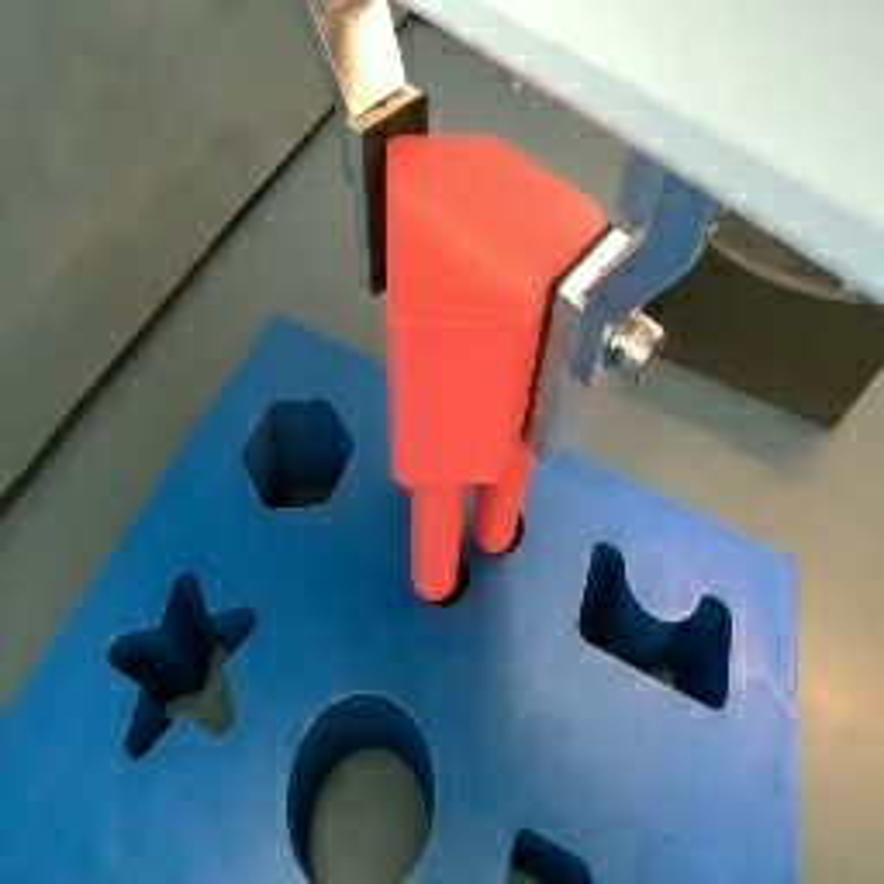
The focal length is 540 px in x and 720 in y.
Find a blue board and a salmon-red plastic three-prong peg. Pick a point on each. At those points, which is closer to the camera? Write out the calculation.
Blue board: pixel (609, 699), depth ≈ 17.2 cm
Salmon-red plastic three-prong peg: pixel (481, 236), depth ≈ 12.1 cm
Compare the depths: 12.1 < 17.2
Closer to the camera: salmon-red plastic three-prong peg
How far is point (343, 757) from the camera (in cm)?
20.5
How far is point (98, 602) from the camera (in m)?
0.18
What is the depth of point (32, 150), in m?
0.26
